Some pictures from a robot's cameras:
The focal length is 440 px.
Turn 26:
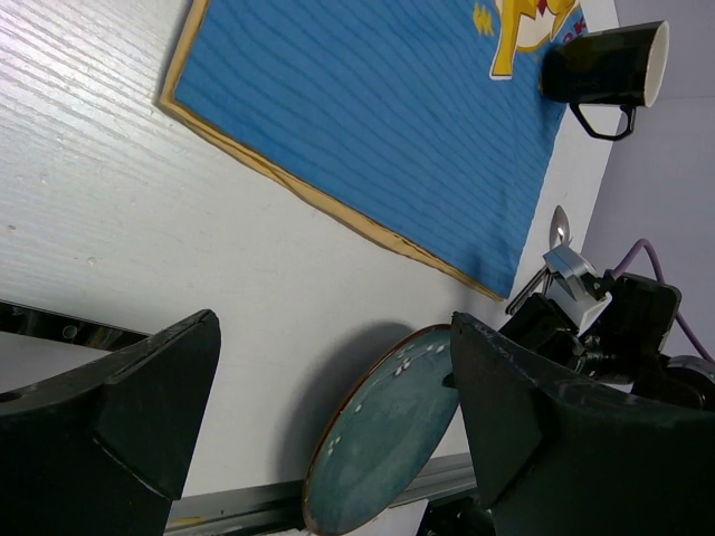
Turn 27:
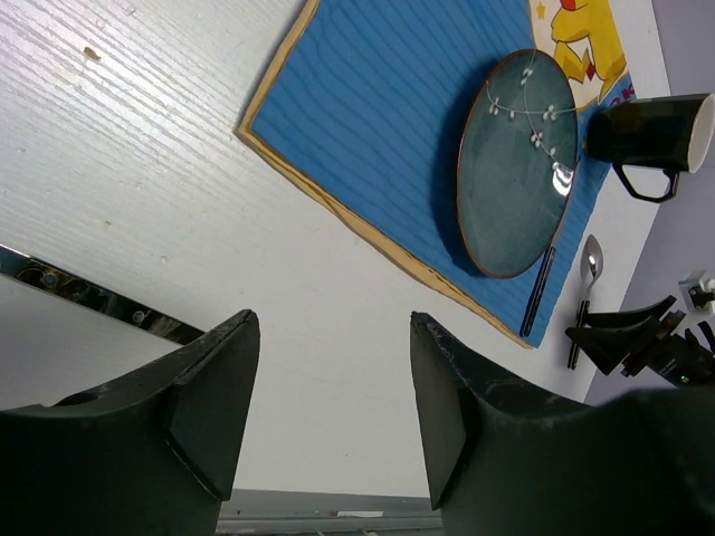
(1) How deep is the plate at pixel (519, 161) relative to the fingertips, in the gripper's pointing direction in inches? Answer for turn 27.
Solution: About 11.3 inches.
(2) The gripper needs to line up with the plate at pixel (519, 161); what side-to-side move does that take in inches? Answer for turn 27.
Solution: 6.9 inches right.
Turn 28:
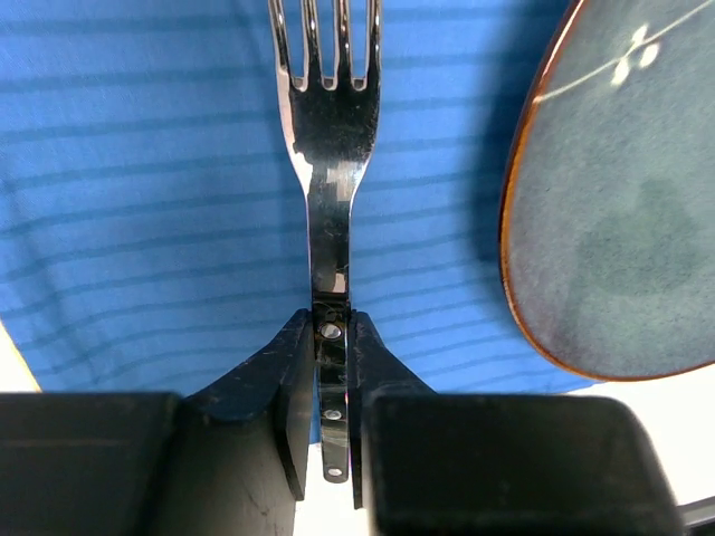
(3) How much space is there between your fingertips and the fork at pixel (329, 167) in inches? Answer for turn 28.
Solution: About 2.3 inches.
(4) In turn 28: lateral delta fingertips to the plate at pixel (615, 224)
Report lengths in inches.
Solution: 4.2 inches right.
